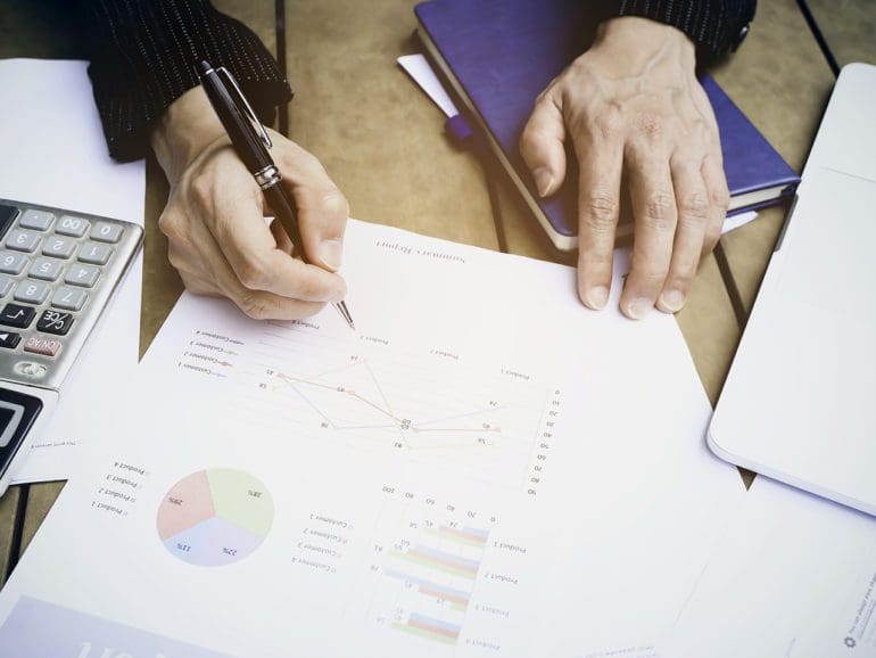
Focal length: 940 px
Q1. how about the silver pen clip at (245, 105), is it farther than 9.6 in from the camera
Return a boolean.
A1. true

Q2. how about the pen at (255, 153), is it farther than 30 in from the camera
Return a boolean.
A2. false

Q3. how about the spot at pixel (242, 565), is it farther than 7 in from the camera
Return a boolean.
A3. true

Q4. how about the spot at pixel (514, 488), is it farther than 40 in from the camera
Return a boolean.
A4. false

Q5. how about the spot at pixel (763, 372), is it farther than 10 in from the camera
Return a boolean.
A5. true

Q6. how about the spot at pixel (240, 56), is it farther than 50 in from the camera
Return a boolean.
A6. false

